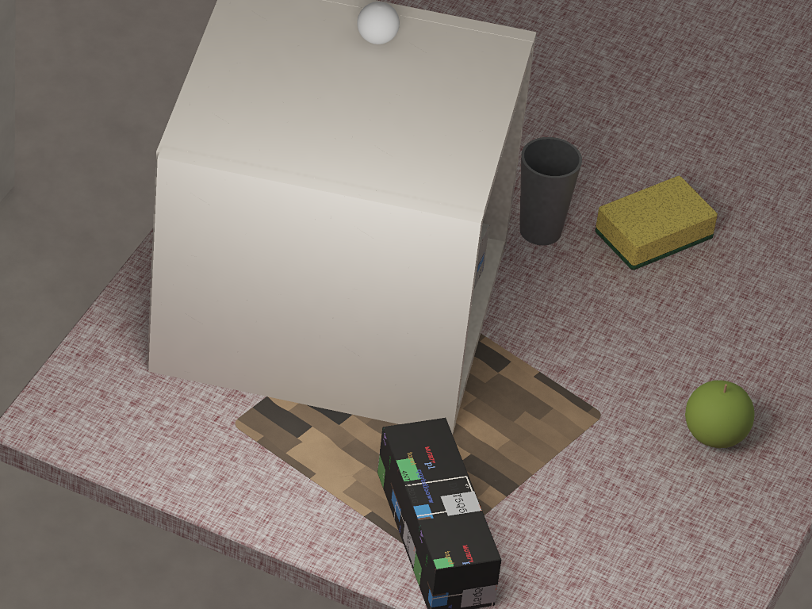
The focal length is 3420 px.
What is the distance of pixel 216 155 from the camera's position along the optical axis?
3.32 metres

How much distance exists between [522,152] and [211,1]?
1.81m

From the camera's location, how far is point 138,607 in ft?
14.66

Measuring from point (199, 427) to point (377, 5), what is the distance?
46.1 centimetres

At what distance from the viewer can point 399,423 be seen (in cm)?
348.7

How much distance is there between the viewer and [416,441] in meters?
3.38

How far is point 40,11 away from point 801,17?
1.66 meters

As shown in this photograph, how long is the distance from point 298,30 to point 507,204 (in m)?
0.33

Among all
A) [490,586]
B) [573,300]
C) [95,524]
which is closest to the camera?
[490,586]

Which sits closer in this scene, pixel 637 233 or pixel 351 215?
pixel 351 215

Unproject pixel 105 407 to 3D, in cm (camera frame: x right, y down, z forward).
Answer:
(-30.5, 10.4, 347.2)

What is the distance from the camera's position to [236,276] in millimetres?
3394

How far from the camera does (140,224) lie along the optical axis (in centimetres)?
499.0

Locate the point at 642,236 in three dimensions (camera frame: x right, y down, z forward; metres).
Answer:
(0.254, -0.073, 3.667)

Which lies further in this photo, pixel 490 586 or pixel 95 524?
pixel 95 524

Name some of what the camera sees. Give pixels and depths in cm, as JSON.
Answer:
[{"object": "sponge", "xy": [656, 222], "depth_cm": 368.5}, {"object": "cup", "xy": [546, 188], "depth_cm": 362.9}]

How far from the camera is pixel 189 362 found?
3491 mm

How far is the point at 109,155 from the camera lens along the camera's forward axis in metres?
5.09
